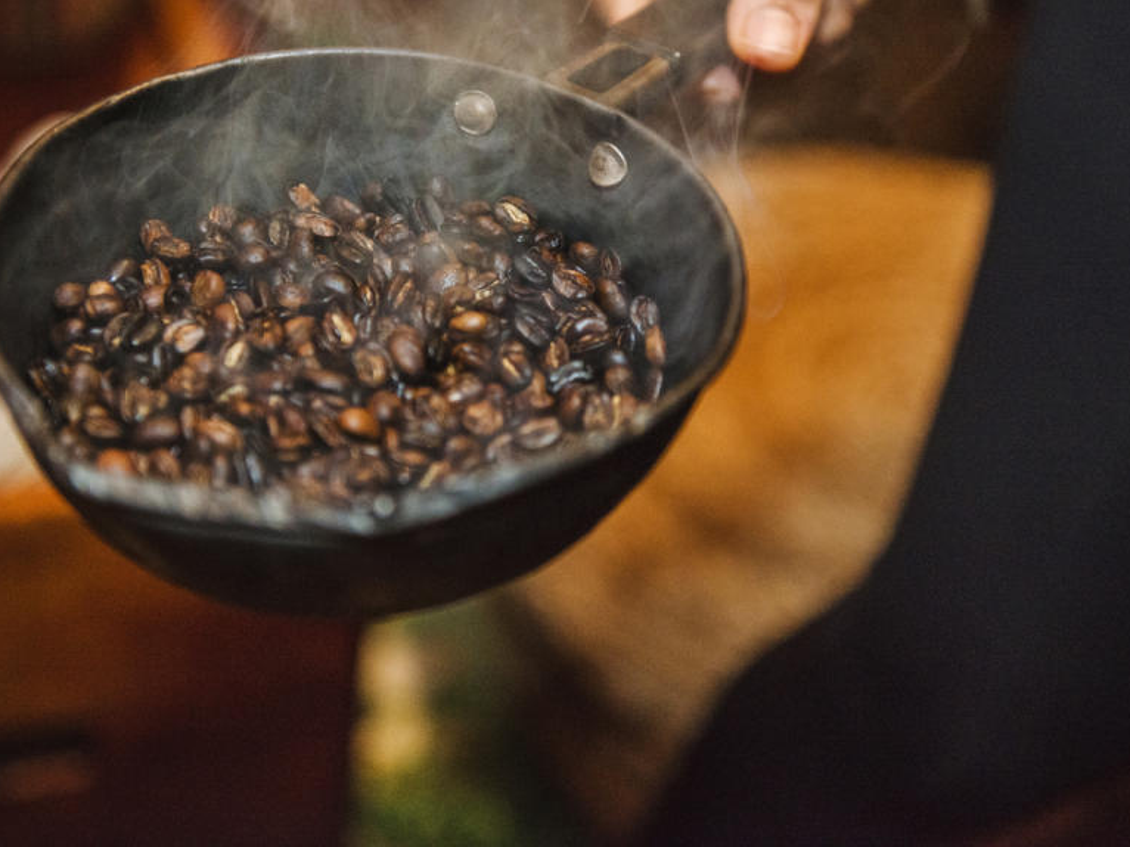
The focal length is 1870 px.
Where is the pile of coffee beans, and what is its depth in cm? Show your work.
Location: (348, 343)
Endpoints: (30, 369), (658, 325)
Size in pixels = sqrt((658 - 30)^2 + (369 - 325)^2) = 630 px
Actual size ≈ 14.6 cm
Depth = focal length * actual size / size in pixels = 1870 * 14.6 / 630 = 43.3 cm
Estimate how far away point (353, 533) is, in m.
0.360
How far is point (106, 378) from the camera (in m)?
0.423
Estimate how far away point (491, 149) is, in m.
0.462
